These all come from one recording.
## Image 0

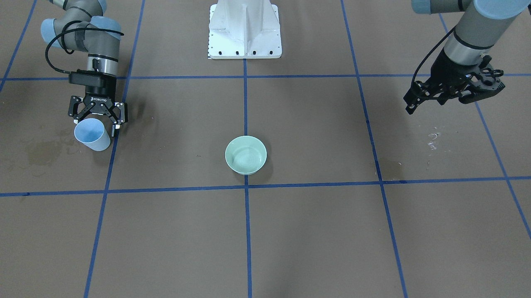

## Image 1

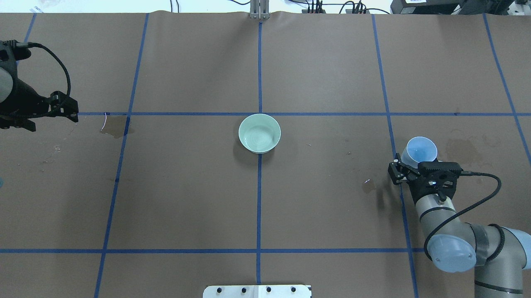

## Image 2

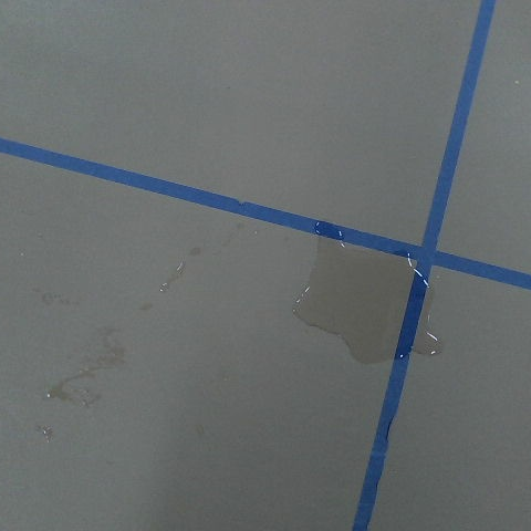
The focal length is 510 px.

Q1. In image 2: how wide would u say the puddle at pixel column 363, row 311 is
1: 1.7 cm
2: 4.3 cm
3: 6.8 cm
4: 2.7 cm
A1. 3

